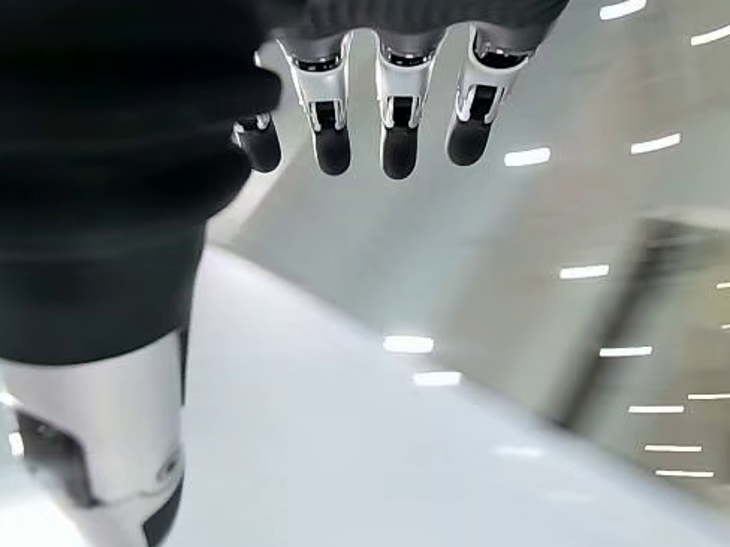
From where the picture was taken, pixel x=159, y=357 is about 0.062 m away.
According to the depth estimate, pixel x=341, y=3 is 0.068 m from the camera.
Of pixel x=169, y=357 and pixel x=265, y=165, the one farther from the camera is pixel x=265, y=165.
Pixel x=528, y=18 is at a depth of 0.081 m.
